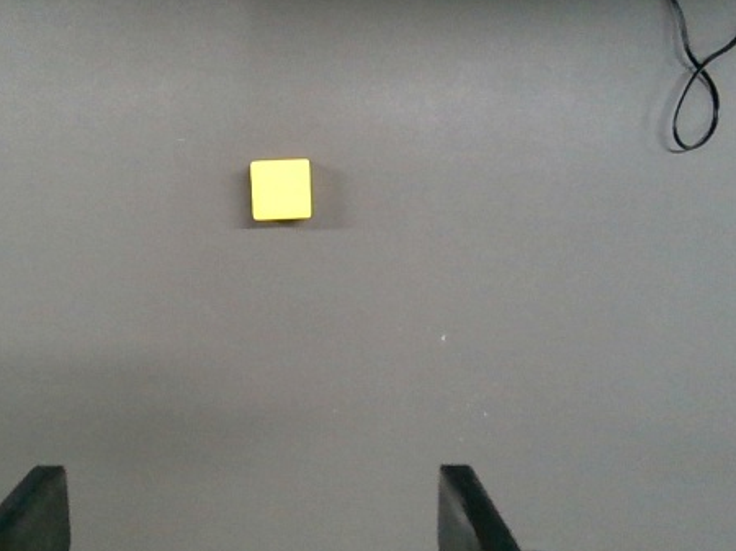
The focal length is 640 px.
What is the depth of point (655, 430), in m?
0.611
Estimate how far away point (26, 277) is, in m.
0.614
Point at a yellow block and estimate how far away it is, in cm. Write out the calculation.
Position in the image: (280, 180)
Edge pixels: (279, 161), (282, 220)
Span in the image = √((282 − 279)² + (220 − 161)²) = 59 px
Physical span ≈ 5.0 cm
Depth = focal length × physical span ÷ span in the image = 640 × 5.0 ÷ 59 = 54.2 cm
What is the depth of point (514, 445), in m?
0.619
